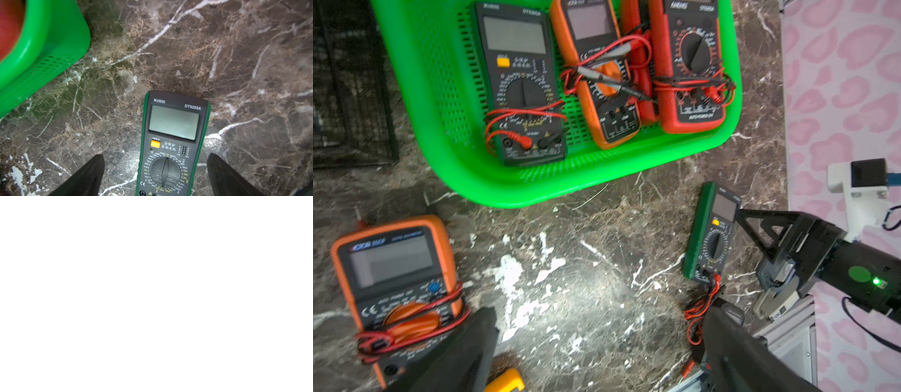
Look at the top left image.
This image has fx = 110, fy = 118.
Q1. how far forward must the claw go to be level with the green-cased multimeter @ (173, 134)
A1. about 2.0 in

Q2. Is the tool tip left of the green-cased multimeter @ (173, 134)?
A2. yes

